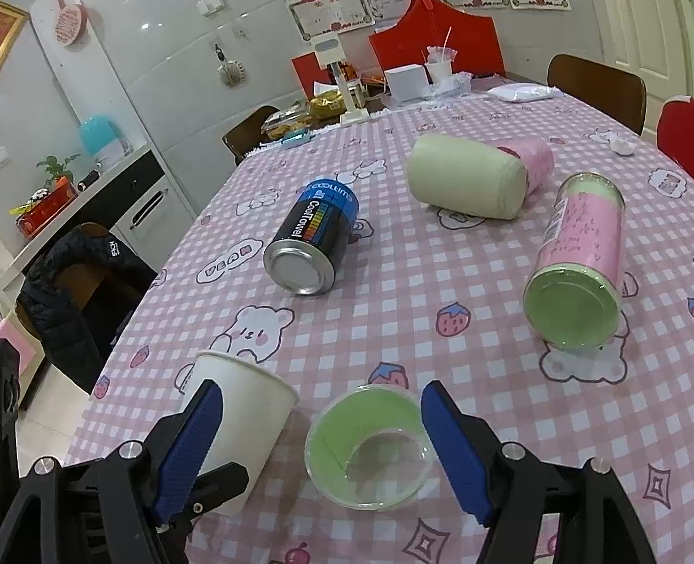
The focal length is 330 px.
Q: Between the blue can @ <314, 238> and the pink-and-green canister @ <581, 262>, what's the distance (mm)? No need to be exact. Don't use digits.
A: One hundred ninety-six millimetres
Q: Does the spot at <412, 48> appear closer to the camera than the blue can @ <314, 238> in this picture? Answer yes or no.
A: No
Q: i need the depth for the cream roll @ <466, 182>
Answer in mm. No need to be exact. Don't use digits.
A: Two hundred seventy-eight millimetres
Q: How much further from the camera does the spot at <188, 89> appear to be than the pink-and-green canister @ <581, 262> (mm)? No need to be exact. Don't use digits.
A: Nine hundred fifty-six millimetres
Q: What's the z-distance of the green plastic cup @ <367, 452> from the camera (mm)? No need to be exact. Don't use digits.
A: One hundred seventy-nine millimetres
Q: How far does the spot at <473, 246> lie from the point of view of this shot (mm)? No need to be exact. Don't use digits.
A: Two hundred eighty-four millimetres
